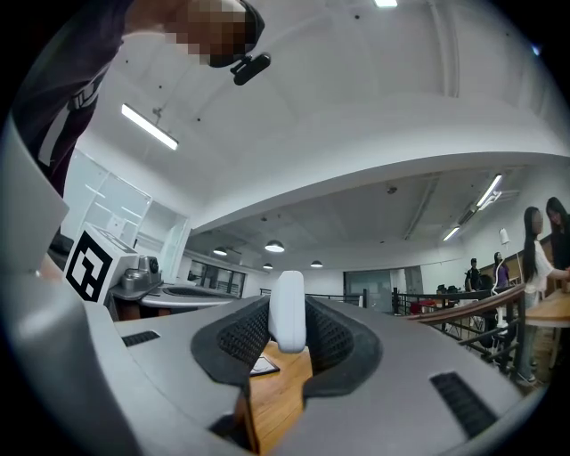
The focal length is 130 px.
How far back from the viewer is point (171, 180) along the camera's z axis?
319.4 centimetres

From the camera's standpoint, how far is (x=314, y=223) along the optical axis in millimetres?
5506

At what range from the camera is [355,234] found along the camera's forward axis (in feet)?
19.568

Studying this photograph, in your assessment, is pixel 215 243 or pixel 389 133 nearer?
pixel 389 133

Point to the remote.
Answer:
(287, 313)

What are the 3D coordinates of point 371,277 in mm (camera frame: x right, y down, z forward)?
(4642, 2607, 6499)

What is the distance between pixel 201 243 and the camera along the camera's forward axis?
21.967 ft

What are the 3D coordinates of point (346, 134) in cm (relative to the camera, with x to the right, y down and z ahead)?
(90.3, -144.3, 173.0)

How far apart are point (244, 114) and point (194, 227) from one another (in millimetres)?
3187

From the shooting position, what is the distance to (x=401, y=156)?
112.3cm

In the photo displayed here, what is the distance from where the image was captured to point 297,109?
7.460ft

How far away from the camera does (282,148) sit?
2509 mm

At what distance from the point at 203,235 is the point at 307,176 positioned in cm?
707.5

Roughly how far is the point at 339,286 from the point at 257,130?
7.689 m

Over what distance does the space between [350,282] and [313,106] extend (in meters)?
7.932

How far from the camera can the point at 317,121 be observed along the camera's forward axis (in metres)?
2.295

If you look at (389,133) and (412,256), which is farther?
(412,256)

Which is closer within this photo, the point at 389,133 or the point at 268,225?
the point at 389,133
